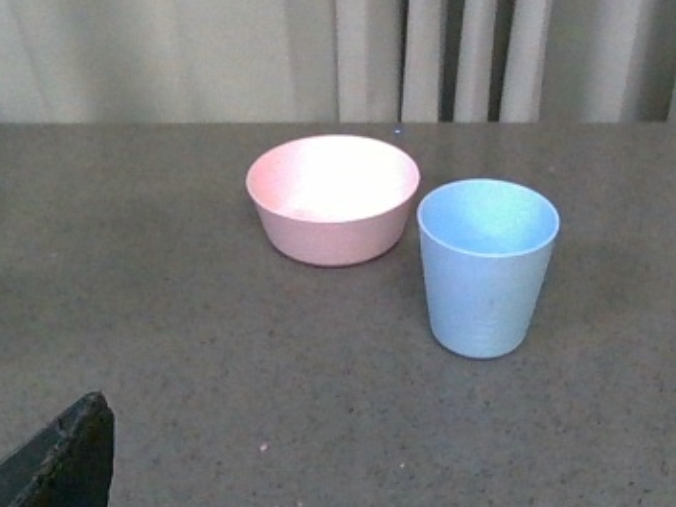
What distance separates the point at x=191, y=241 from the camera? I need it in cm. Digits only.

56.1

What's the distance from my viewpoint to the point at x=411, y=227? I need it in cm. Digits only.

56.5

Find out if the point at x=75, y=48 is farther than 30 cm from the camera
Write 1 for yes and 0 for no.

1

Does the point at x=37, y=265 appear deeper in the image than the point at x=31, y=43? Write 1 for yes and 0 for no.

0

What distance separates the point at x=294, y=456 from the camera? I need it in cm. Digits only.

39.0

